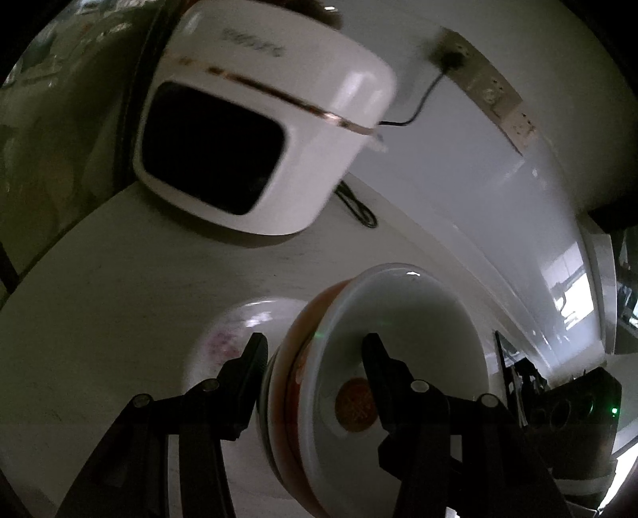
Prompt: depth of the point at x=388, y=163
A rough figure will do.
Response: ~35 cm

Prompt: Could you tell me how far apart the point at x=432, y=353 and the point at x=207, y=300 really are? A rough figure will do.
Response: ~17 cm

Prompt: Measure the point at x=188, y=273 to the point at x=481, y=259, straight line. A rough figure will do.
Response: ~51 cm

